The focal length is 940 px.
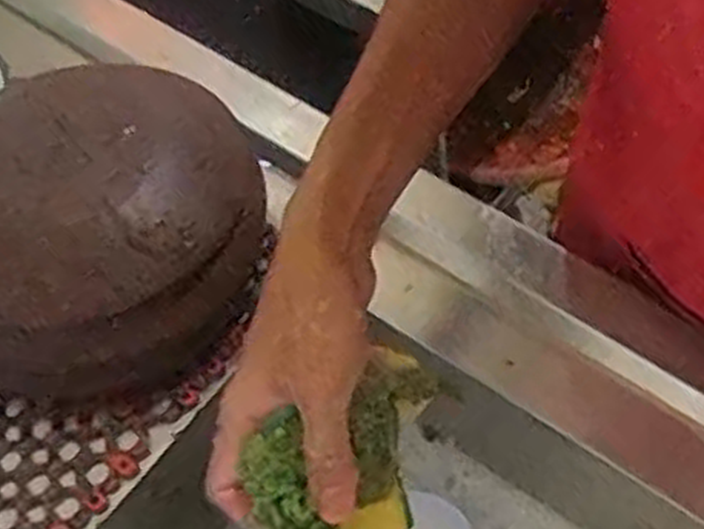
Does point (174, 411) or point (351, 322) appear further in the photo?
point (174, 411)

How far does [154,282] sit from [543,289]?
0.744ft

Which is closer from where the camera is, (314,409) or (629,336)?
(314,409)

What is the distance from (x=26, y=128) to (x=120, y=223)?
86mm

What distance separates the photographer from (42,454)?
572 millimetres

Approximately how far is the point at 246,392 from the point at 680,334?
0.262 metres

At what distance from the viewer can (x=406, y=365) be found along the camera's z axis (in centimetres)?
46.8

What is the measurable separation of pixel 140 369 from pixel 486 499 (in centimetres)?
29.0

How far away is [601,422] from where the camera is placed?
23.25 inches

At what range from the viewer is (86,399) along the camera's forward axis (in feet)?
1.886

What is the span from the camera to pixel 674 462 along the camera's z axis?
57.9cm

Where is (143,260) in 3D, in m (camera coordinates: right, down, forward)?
(-0.114, -0.003, 0.535)

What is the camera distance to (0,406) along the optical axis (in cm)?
58.8

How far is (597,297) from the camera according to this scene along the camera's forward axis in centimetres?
55.8

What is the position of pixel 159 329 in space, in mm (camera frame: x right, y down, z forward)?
(-109, 37, 555)

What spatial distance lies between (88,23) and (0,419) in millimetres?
354

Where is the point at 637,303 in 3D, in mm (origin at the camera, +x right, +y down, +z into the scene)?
(171, 24, 551)

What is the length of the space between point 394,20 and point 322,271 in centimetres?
12.8

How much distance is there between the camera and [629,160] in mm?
497

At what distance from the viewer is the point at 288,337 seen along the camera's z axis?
420mm

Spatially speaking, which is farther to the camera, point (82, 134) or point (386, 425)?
point (82, 134)
